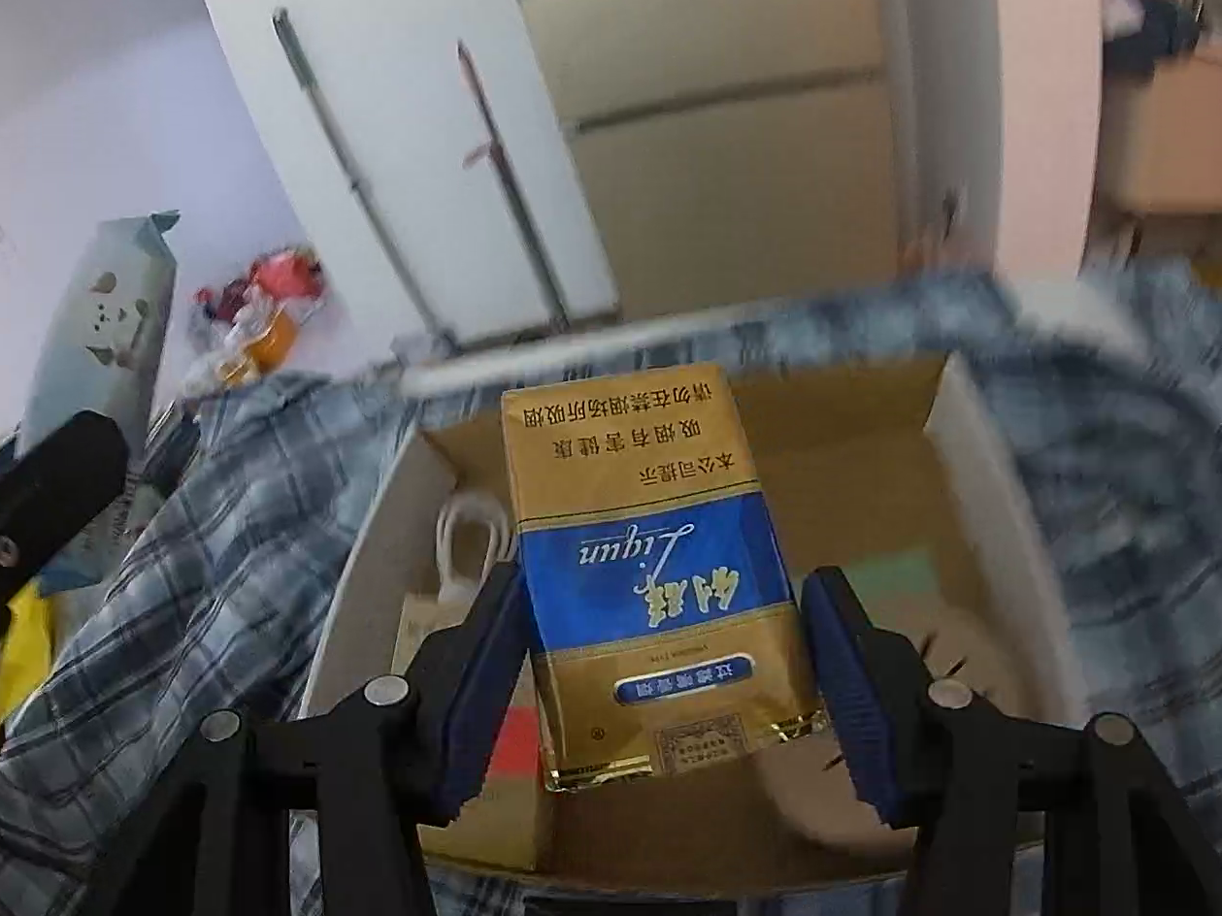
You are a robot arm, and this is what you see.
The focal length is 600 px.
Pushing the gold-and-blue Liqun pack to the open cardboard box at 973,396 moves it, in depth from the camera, farther
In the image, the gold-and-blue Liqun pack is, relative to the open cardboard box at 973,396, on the left.
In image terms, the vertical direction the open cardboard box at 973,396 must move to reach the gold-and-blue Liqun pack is down.
